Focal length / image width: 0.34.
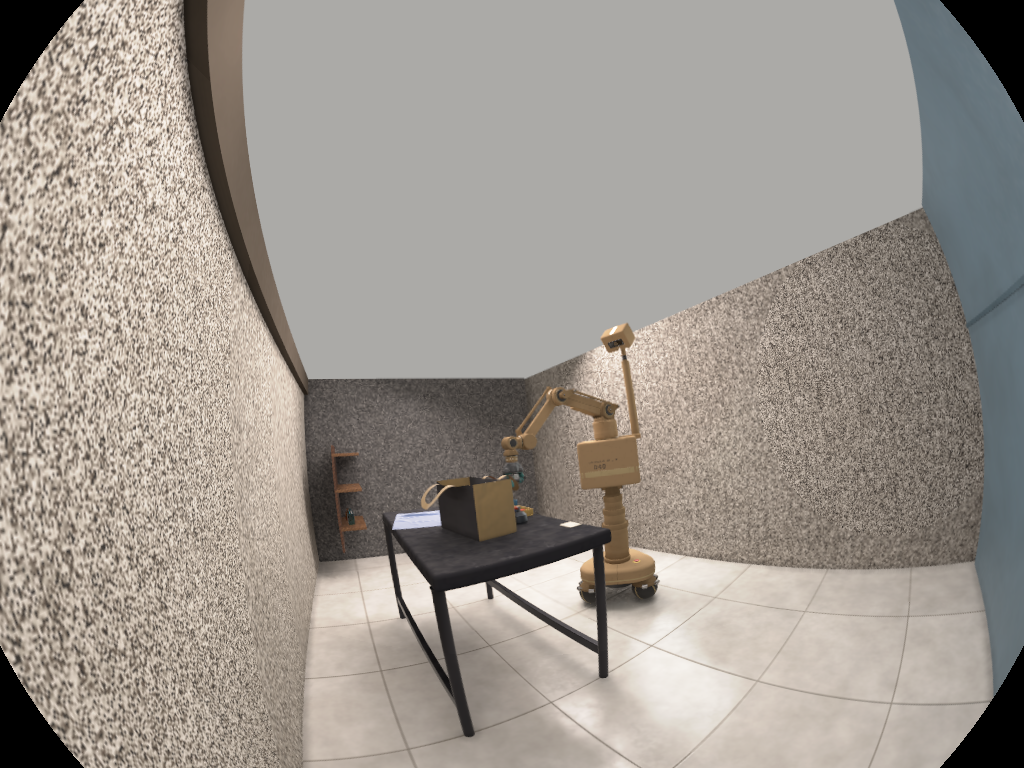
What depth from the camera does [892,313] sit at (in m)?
1.036

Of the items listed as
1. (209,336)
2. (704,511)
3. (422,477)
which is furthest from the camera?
(422,477)

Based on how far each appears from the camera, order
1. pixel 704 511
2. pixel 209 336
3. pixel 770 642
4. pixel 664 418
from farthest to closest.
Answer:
pixel 664 418
pixel 704 511
pixel 770 642
pixel 209 336

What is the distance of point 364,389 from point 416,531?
8.041 ft

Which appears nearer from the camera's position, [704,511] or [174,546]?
[174,546]

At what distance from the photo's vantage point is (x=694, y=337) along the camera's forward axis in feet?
7.712

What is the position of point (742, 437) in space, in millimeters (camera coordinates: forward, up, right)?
(1992, -366, 1578)

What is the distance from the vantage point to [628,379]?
7.009 feet

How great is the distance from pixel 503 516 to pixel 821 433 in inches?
75.20

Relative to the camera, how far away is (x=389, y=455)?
3.527 meters

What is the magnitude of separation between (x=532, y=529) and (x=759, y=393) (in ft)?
5.643

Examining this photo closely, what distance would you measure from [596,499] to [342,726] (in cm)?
300.0

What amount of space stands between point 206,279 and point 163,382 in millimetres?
351

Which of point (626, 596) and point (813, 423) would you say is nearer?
point (813, 423)

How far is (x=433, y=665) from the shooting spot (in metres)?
1.093

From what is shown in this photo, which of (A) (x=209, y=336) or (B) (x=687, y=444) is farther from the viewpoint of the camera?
(B) (x=687, y=444)

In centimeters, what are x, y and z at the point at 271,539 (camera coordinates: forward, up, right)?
(122.9, -72.4, -112.0)

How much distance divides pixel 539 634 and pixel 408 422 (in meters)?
2.670

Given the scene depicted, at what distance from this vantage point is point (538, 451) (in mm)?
4305

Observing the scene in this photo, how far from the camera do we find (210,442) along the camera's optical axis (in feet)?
2.293

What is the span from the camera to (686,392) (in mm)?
2429

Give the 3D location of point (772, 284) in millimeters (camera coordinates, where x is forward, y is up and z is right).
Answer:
(1749, 648, 1697)

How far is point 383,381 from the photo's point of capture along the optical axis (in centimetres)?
365.8
